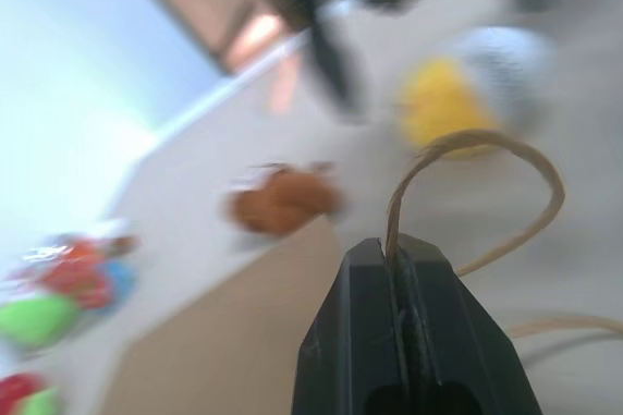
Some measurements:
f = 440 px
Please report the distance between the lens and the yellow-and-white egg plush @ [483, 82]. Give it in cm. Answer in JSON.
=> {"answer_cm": 24.6}
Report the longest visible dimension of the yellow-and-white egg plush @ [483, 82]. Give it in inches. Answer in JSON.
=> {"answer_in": 3.4}
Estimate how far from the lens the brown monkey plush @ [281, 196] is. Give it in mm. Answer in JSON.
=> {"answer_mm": 327}
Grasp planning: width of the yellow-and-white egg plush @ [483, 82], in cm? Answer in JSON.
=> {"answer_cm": 5.7}
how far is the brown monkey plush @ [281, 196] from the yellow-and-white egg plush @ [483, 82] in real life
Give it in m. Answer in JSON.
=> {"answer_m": 0.161}
